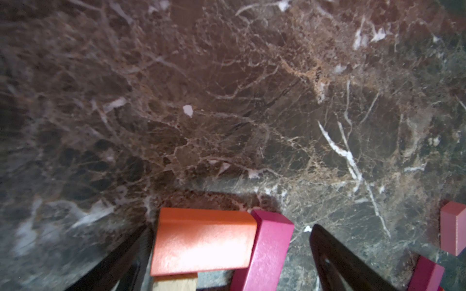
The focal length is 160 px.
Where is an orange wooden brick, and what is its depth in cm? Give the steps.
Position in the image: (204, 240)
Opposite edges: (155, 241), (252, 246)
Span in pixels = √((252 - 155)² + (246 - 241)²) = 97 px
Actual span ≈ 5.9 cm
Distance from the camera = focal length · actual span / span in pixels = 160 · 5.9 / 97 = 9.7 cm
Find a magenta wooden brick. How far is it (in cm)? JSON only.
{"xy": [258, 278], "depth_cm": 11.0}
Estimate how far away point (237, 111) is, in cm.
11.0
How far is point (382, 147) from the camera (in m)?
0.166
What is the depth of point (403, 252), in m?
0.200
